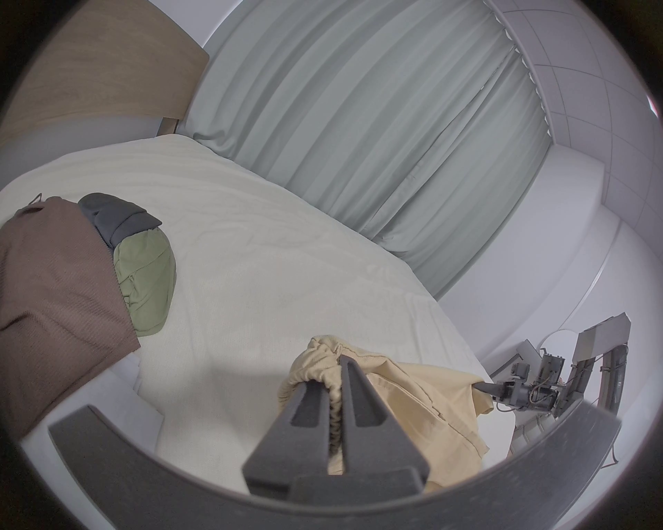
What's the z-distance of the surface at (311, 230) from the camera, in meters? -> Maybe 0.715 meters.
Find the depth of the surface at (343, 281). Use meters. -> Roughly 0.531 meters from the viewpoint.
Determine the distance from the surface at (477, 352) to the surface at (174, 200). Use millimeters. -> About 2426 millimeters apart.
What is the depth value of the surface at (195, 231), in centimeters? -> The depth is 30.2 centimeters.
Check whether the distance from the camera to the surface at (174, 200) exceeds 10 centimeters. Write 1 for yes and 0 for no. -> 1
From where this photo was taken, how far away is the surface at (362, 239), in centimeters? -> Depth: 120.1 centimeters.
